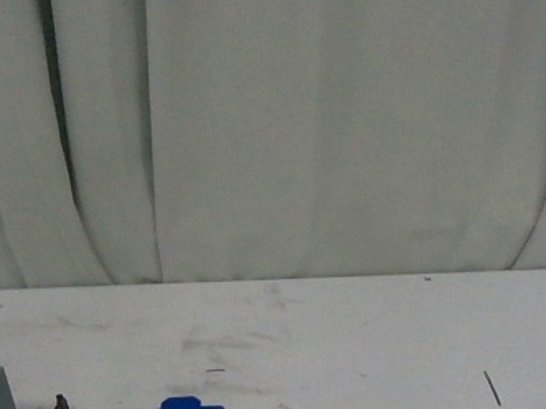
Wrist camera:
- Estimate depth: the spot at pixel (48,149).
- That's 20.9 inches.
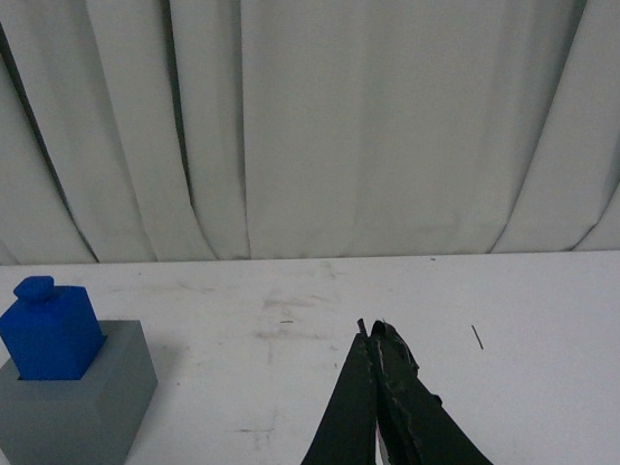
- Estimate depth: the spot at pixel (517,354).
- That's 18.2 inches.
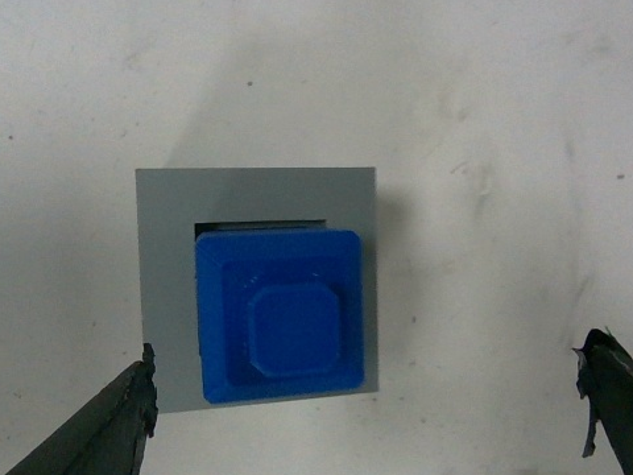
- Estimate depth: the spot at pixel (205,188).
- That's 7.5 inches.
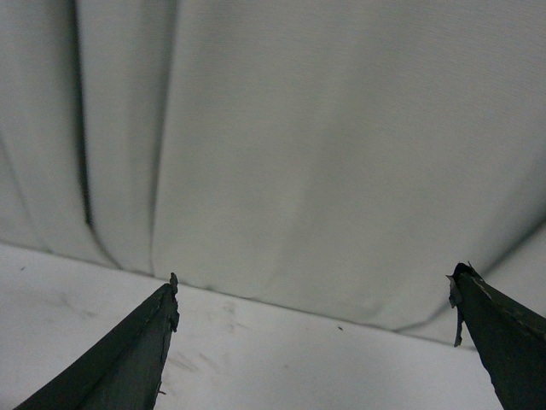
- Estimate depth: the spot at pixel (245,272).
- That's 16.0 inches.
